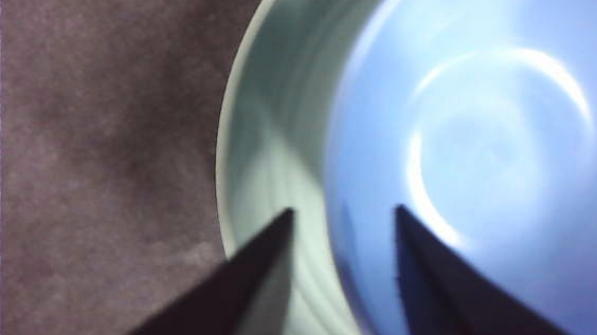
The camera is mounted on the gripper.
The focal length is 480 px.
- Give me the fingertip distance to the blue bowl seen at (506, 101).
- 81 millimeters.
